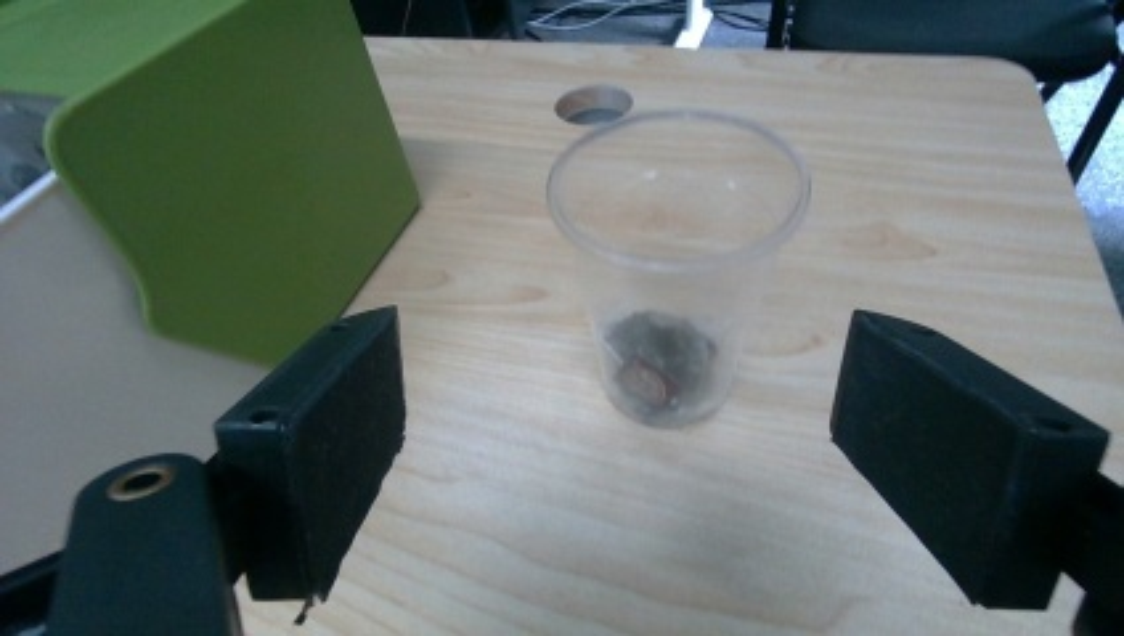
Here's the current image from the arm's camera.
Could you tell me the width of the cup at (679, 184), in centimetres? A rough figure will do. 6 cm or so.
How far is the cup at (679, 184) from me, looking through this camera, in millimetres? Roughly 189 mm.
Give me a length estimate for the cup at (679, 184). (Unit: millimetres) Around 89 mm long.
